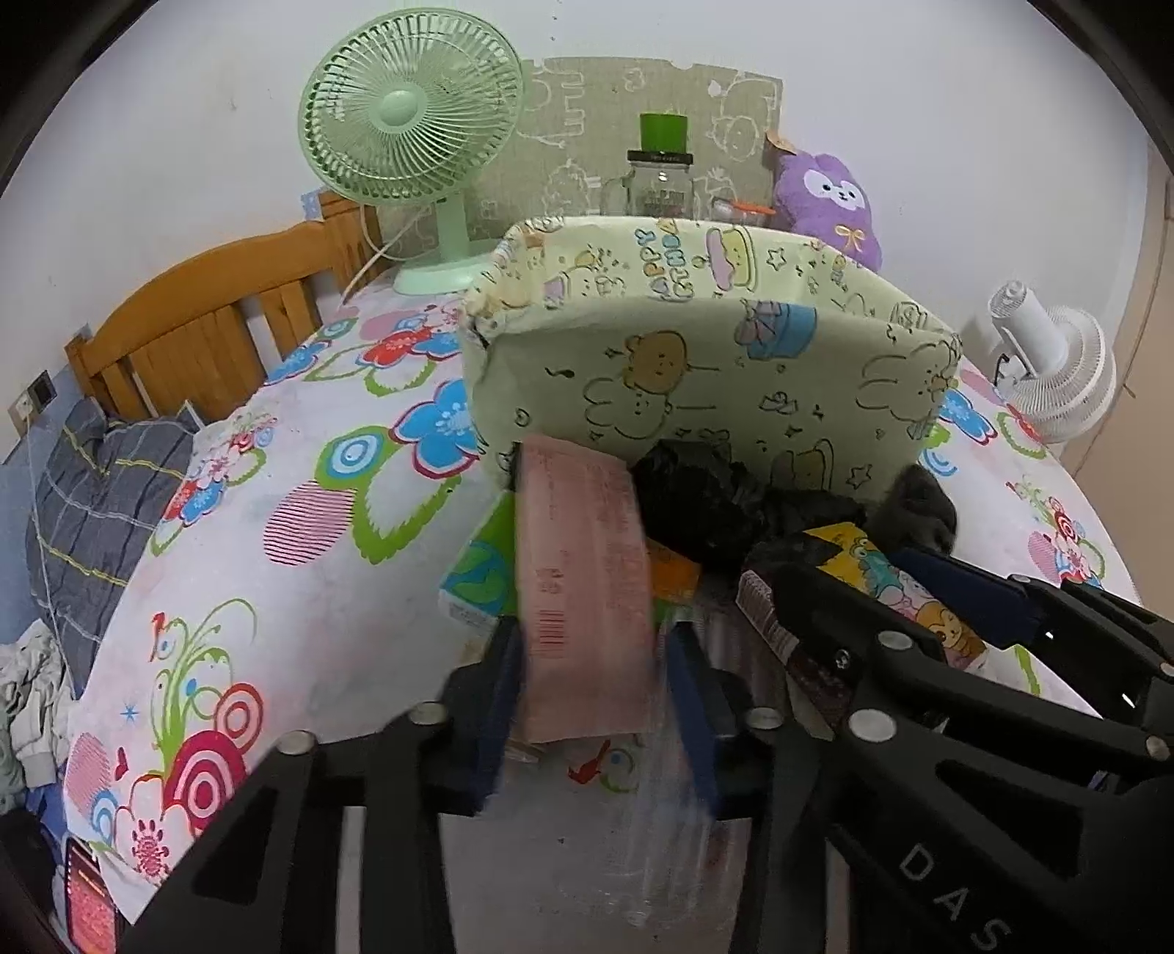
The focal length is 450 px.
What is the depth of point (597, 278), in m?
0.25
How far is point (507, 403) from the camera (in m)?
0.15
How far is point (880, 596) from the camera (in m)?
0.11
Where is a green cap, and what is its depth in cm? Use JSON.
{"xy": [662, 130], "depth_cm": 34.4}
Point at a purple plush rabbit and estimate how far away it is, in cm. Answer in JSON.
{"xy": [821, 203], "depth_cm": 40.5}
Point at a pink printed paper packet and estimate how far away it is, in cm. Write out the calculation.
Pixel: (585, 594)
Edges: (517, 588), (650, 590)
Apparent span = √((650 - 517)² + (590 - 588)²) = 133 px
Actual span ≈ 3.9 cm
Depth = focal length · actual span / apparent span = 450 · 3.9 / 133 = 13.2 cm
